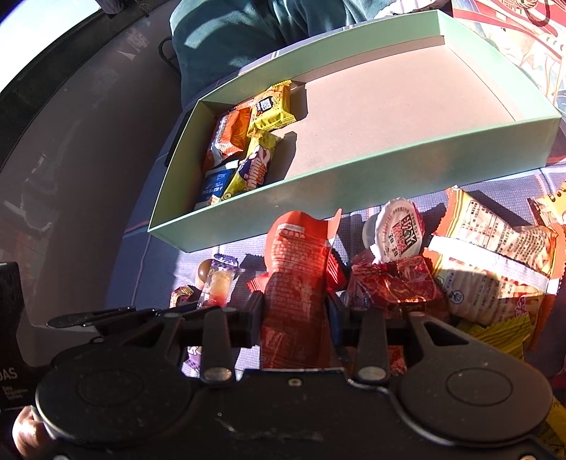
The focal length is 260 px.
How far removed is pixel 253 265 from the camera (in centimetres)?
23.6

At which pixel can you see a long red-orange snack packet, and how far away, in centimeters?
(297,269), 13.6 centimeters

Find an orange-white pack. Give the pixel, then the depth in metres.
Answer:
(495, 255), 0.116 metres

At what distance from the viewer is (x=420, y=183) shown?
17.5 centimetres

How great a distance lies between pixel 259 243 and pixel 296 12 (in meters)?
0.547

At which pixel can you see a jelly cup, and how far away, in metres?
[400,234], 0.162 metres

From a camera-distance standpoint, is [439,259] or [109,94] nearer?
[439,259]

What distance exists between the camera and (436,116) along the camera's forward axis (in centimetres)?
21.1

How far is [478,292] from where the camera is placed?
0.391 ft

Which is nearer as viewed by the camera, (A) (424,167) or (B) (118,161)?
(A) (424,167)

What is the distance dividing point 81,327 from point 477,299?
26.6 cm

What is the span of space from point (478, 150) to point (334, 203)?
0.382 ft

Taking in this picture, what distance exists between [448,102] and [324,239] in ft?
0.677

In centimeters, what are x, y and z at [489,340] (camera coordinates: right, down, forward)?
(11.1, 6.1, 10.9)

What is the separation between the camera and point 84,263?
0.723 meters

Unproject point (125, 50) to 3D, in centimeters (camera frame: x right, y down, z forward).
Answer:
(-81.2, -87.4, 83.8)

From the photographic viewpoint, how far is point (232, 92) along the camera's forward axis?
0.346m

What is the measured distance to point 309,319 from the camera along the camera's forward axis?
12.4 centimetres

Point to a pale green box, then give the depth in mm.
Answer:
(354, 177), 172 mm

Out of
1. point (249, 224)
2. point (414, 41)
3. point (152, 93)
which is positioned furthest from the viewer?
point (152, 93)

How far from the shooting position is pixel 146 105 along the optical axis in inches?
39.59
